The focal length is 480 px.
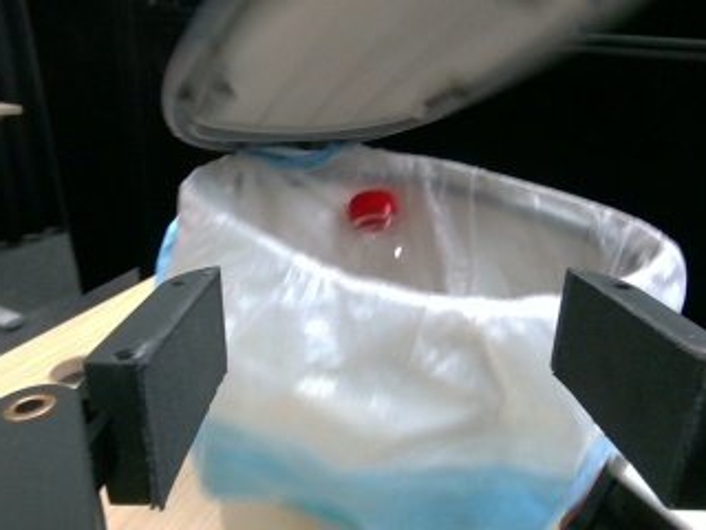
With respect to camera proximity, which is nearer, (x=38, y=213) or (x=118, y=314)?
(x=118, y=314)

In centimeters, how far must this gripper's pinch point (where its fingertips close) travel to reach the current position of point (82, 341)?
49.5

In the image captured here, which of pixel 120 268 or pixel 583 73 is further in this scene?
pixel 120 268

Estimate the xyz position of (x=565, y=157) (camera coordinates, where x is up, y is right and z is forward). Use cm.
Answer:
(23.3, 46.2, 104.1)

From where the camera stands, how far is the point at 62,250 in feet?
7.210

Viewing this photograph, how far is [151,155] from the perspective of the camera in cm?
150.3

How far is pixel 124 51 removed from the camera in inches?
55.40

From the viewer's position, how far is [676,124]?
0.985 metres

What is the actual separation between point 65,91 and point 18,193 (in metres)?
1.103

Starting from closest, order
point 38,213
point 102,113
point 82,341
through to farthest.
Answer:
point 82,341 → point 102,113 → point 38,213

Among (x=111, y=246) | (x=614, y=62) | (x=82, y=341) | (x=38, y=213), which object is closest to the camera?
(x=82, y=341)

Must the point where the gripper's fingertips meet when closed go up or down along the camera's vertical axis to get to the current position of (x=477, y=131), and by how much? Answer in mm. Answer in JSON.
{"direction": "up", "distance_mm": 303}

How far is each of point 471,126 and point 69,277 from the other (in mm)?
1754

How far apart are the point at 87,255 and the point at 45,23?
680 millimetres

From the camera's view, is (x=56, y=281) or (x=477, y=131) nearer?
(x=477, y=131)

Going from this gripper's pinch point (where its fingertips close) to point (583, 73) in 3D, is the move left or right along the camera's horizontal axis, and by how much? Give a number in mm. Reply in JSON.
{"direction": "right", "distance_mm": 467}

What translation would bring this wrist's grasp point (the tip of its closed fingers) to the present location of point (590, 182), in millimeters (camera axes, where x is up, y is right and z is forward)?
(188, 509, 932)

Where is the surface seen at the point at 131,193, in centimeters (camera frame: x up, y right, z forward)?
(23.5, -72.7, 156.0)

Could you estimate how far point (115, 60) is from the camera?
1410 mm

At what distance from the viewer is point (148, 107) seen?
1451mm

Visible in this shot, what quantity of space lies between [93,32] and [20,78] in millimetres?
922

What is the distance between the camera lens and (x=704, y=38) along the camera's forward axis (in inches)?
42.39

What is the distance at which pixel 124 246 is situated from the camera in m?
1.617

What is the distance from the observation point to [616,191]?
40.96 inches

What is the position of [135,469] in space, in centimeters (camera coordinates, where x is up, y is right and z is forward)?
(-2.9, -3.1, 6.7)

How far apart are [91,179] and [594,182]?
1.408 m

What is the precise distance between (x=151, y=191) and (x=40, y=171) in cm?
104.8
